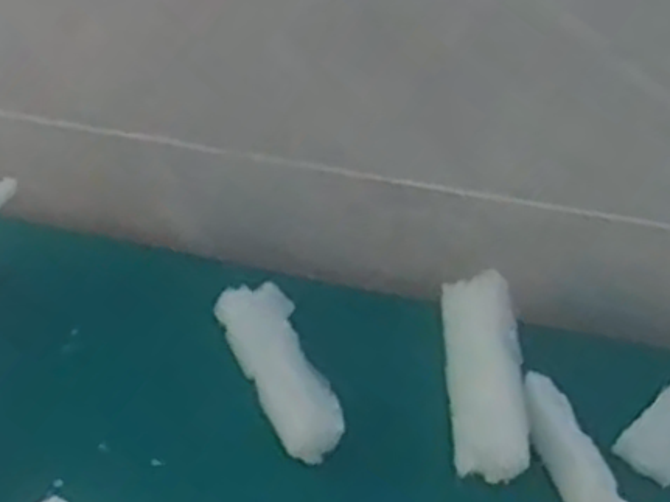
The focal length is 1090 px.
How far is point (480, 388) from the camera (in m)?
0.55
